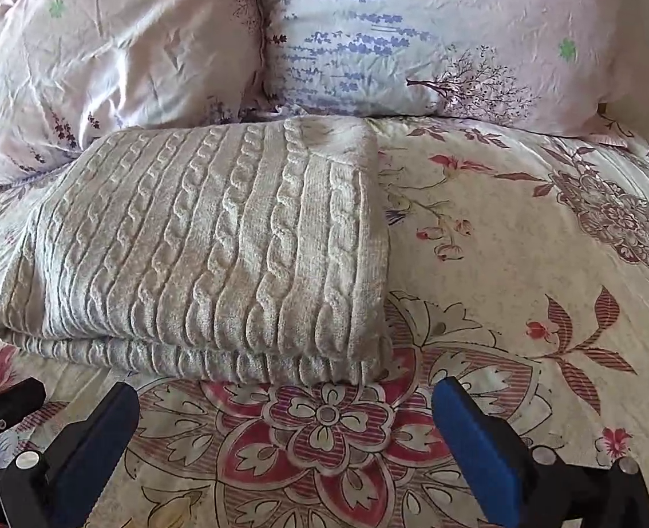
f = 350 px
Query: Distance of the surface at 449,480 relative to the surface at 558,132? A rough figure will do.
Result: 38 centimetres
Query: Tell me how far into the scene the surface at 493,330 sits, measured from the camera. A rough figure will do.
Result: 16 centimetres
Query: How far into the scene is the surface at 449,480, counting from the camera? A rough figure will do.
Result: 11 centimetres
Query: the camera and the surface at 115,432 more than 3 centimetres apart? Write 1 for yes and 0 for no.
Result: 1
